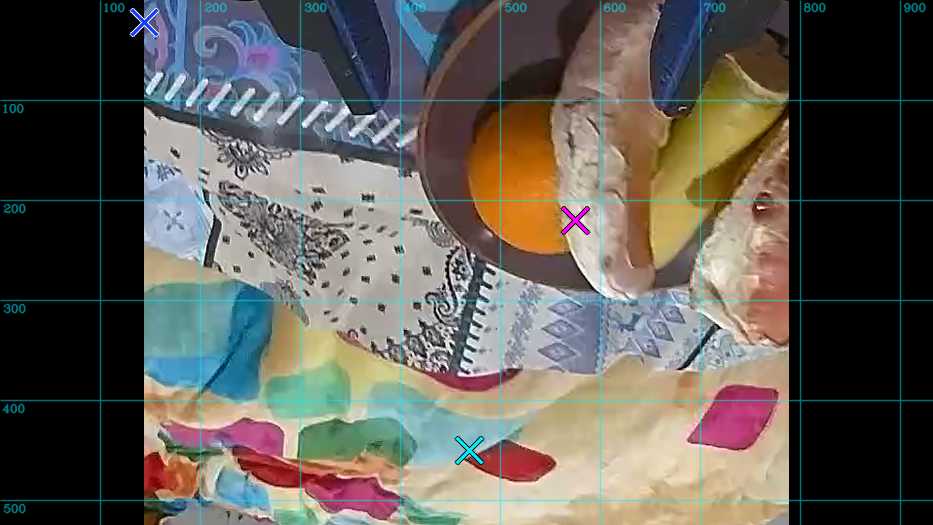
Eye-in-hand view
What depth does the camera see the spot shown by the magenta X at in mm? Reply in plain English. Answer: Judging by eye, the spot shown by the magenta X is 173 mm from the camera.
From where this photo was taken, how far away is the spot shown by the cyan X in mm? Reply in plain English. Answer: Looking through the camera, the spot shown by the cyan X is about 519 mm away.
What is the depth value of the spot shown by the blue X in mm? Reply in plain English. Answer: Judging by eye, the spot shown by the blue X is 191 mm from the camera.
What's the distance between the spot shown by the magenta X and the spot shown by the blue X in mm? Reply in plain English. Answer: Between the spot shown by the magenta X and the spot shown by the blue X, the distance is 173 mm.
